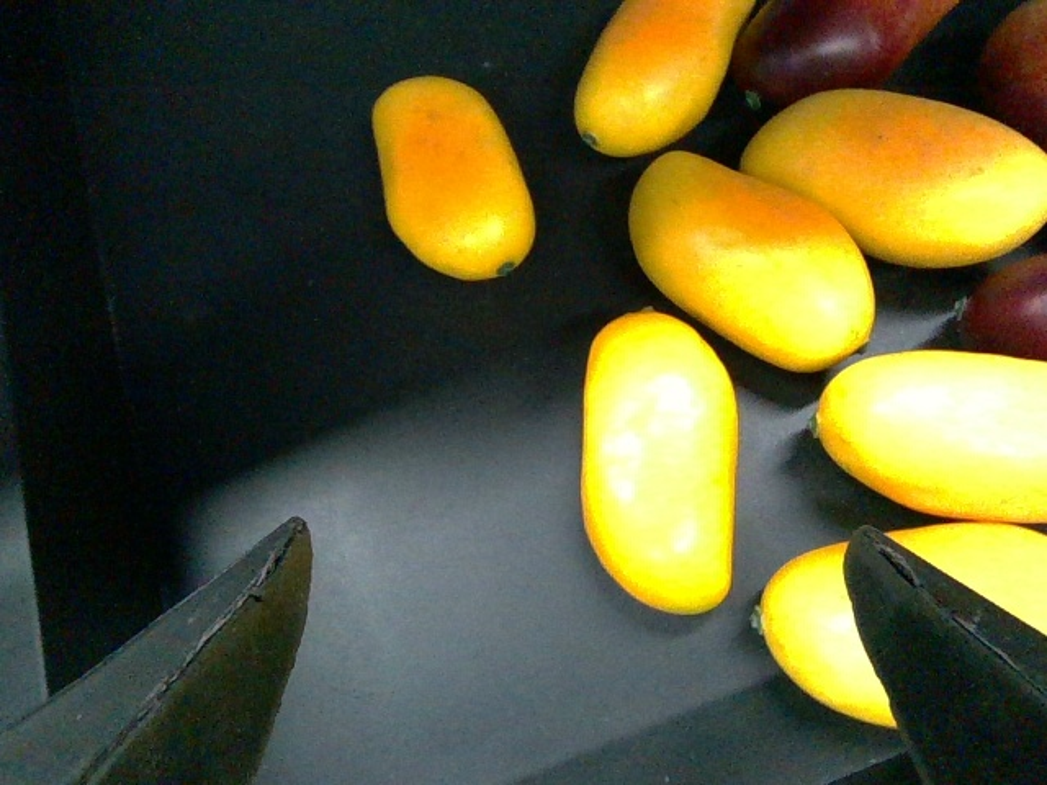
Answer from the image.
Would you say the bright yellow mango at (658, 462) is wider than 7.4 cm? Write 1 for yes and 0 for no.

0

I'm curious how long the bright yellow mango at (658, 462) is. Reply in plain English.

Around 11.4 cm, longest side.

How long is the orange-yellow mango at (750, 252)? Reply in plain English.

Best guess, 11.4 cm.

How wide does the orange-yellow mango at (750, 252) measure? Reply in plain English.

It measures about 6.5 cm.

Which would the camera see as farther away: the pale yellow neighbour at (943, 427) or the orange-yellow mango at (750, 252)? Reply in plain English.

The orange-yellow mango is deeper.

